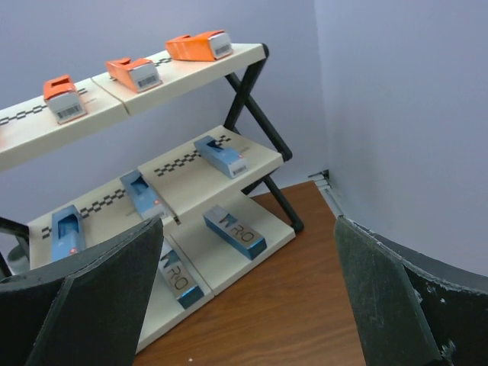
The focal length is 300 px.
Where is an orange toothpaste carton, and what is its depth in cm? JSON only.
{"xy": [209, 46], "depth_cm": 42.8}
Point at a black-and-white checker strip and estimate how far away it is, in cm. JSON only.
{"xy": [191, 156], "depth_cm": 66.7}
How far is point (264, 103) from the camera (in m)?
0.77
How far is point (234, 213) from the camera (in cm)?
79.8
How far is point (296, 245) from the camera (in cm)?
69.8
